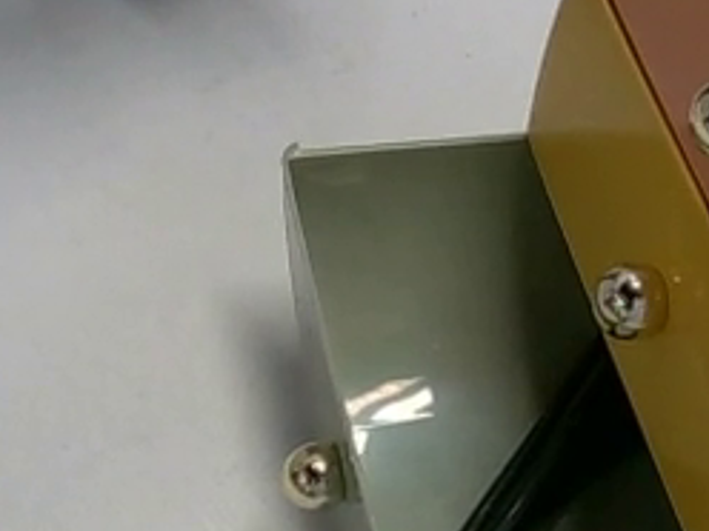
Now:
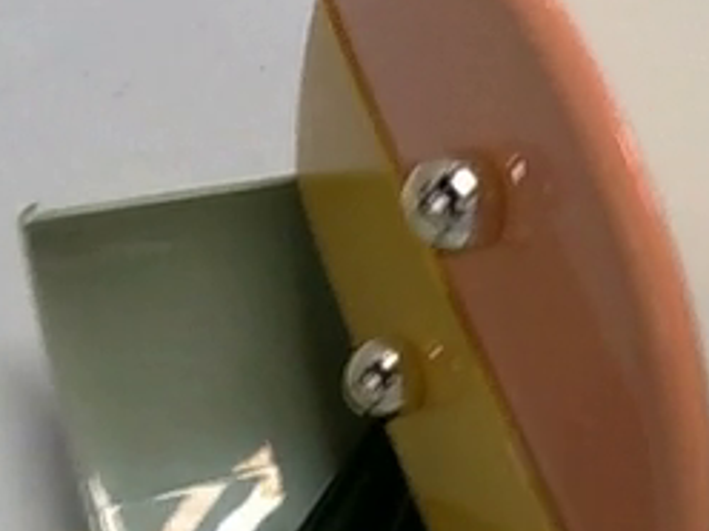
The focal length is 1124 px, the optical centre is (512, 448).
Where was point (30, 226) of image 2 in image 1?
[292, 162]
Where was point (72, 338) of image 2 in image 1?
[317, 269]
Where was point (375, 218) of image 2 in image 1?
[615, 161]
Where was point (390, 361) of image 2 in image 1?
[635, 284]
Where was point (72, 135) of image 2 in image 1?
[297, 104]
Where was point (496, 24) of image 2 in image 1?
out of view
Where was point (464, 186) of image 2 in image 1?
out of view
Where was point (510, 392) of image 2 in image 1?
out of view
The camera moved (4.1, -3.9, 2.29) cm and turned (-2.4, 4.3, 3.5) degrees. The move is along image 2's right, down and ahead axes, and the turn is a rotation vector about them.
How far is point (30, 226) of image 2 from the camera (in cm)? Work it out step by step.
In image 1: (292, 162)
Lens distortion: small
With the camera's turn undone = (292, 162) rotated by (2.4, -4.3, -3.5) degrees = (181, 123)
Shift in x = 181 - 30 = 151 px
Pixels from centre = 181 - 512 = -331 px
Depth = (focal length * move right - pixels from centre * move ahead) / shift = (1124 * 4.1 - (-331) * 2.29) / 151 = (4608.4 - (-757.99)) / 151 = 5366.39 / 151 = 35.5 cm
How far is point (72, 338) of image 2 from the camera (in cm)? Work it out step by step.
In image 1: (317, 269)
Lens distortion: small
With the camera's turn undone = (317, 269) rotated by (2.4, -4.3, -3.5) degrees = (215, 232)
Shift in x = 215 - 72 = 143 px
Pixels from centre = 215 - 512 = -297 px
Depth = (focal length * move right - pixels from centre * move ahead) / shift = (1124 * 4.1 - (-297) * 2.29) / 143 = (4608.4 - (-680.13)) / 143 = 5288.53 / 143 = 37.0 cm
